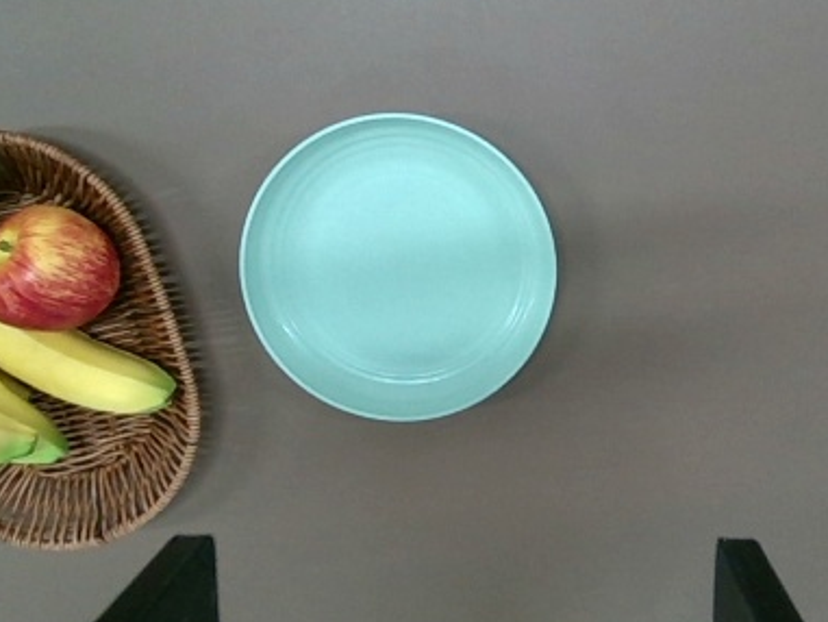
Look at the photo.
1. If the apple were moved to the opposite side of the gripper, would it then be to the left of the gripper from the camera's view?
no
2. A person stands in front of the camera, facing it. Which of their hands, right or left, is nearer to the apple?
right
